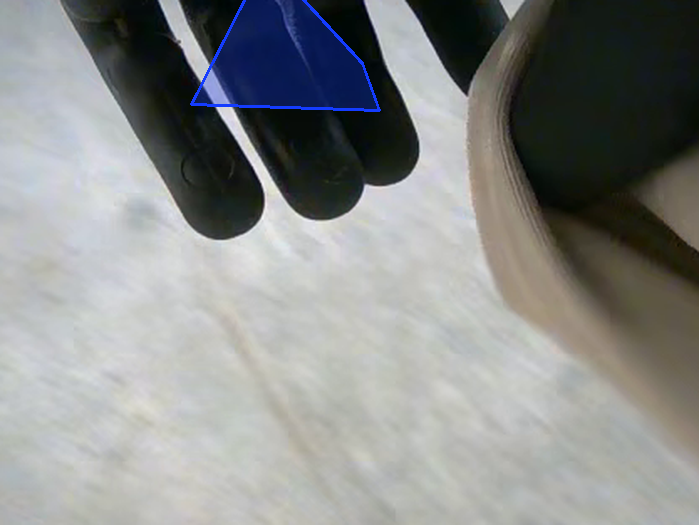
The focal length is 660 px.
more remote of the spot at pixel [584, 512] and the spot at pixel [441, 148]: the spot at pixel [441, 148]
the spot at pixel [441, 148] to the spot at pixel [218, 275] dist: 367 millimeters
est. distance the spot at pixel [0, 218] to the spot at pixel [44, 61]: 292 millimeters
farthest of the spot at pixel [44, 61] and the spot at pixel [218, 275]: the spot at pixel [44, 61]
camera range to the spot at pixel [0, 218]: 878 millimeters
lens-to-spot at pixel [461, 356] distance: 789 millimeters
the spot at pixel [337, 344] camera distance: 796 millimeters
